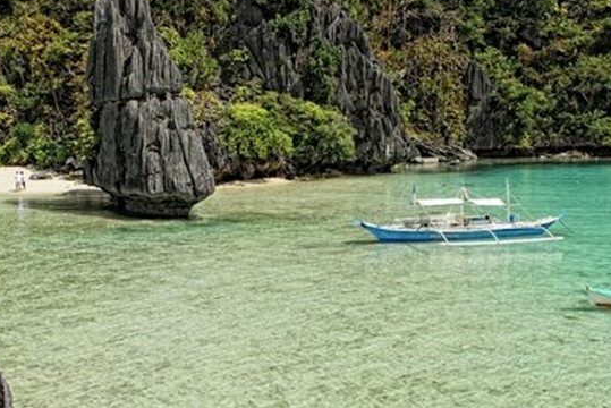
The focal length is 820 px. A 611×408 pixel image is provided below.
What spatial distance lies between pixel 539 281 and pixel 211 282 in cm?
1046

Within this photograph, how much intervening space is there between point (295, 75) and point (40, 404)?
5434 centimetres

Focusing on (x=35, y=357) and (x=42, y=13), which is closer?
(x=35, y=357)

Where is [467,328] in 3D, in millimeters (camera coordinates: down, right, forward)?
(3127, 4086, 20380)

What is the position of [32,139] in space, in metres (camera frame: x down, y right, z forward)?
(-4.52, -19.51, 59.82)

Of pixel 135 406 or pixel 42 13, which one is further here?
pixel 42 13

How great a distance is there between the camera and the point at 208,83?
209 ft

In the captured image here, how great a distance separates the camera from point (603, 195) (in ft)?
168

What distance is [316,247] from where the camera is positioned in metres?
31.9

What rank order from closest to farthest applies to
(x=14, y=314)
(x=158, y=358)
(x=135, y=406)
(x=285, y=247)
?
1. (x=135, y=406)
2. (x=158, y=358)
3. (x=14, y=314)
4. (x=285, y=247)

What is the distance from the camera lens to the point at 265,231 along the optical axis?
35.8m

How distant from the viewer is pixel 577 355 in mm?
17962

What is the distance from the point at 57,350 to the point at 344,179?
1793 inches

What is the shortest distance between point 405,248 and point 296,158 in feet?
98.4

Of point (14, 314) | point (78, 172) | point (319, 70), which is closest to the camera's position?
point (14, 314)

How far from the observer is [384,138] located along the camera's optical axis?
2706 inches

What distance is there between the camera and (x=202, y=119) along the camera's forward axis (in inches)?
2131

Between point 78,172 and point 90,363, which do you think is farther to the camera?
point 78,172

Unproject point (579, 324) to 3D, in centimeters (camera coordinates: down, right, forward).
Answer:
(308, 702, 2060)

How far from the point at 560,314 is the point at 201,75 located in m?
46.1

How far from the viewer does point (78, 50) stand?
62.3 m

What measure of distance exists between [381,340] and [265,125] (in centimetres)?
3922

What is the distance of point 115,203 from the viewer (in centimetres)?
4330
